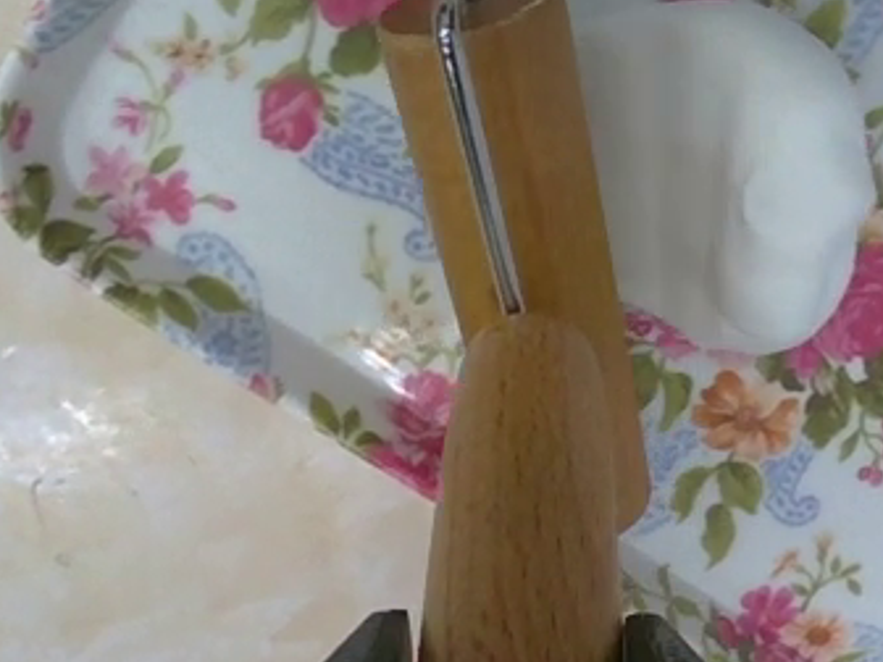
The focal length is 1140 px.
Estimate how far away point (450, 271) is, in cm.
17.6
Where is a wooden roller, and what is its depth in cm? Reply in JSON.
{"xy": [513, 19], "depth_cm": 15.7}
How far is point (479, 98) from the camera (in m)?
0.159
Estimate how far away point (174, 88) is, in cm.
20.8
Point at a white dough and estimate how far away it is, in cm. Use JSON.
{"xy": [724, 103], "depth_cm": 20.6}
